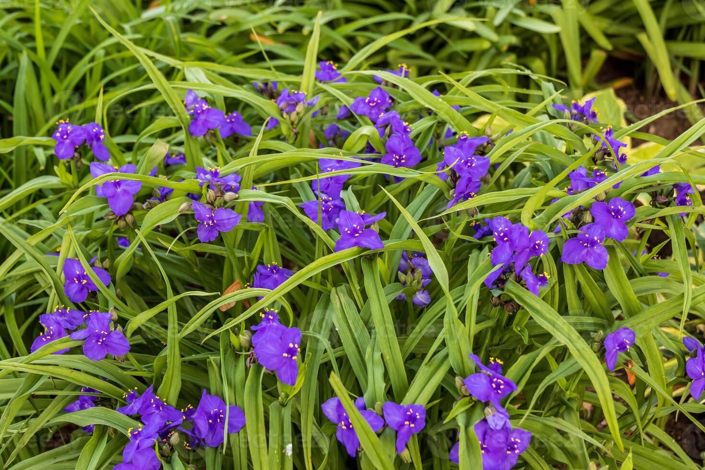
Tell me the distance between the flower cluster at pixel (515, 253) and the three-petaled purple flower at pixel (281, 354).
21.0 centimeters
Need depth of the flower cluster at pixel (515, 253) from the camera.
66.4 centimeters
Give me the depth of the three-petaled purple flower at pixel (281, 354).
64.2 centimeters
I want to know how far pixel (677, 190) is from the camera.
73.5 centimeters
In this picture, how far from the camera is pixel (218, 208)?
70.5 centimeters
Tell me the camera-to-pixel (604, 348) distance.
67.5 centimeters
